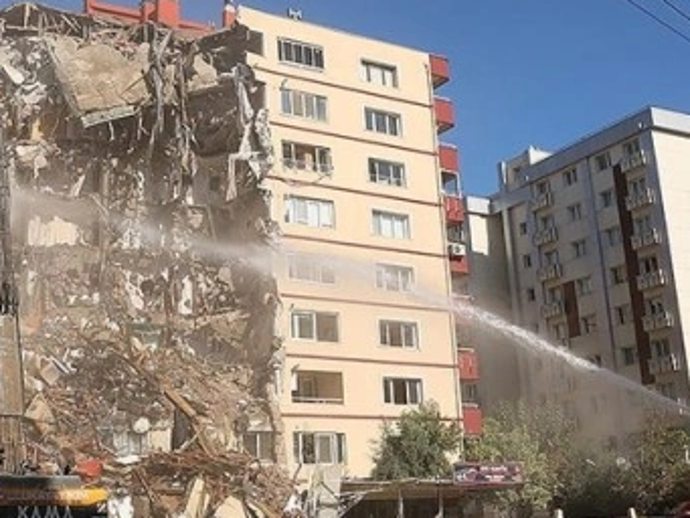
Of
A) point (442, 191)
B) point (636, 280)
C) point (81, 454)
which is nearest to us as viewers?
point (81, 454)

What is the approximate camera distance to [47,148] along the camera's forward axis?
38.1 m

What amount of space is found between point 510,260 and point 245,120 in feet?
124

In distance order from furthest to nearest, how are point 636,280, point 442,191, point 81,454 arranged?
point 636,280, point 442,191, point 81,454

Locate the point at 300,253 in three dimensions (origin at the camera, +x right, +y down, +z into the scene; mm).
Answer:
(-2187, -241, 45693)

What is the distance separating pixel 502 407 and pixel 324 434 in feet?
42.3

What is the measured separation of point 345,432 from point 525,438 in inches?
363

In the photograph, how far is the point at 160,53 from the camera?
134 feet

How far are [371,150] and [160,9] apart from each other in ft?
43.2

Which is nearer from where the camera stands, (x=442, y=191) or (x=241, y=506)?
(x=241, y=506)

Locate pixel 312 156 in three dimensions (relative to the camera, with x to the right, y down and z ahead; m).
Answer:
(-1.69, -5.16, 48.12)

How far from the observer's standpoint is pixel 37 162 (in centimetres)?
3750

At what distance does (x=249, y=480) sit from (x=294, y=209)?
1759cm

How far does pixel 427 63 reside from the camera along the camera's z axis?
55.2 m

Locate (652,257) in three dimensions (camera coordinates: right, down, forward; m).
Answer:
(19.88, -0.01, 64.78)

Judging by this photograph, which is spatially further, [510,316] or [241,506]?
[510,316]

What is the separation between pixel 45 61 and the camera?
1507 inches

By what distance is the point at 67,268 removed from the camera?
3609cm

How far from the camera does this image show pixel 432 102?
54.2 metres

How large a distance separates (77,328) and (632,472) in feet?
97.9

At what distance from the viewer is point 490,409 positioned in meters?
63.9

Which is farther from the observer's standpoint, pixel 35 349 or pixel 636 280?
pixel 636 280

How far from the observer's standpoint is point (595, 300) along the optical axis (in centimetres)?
6781
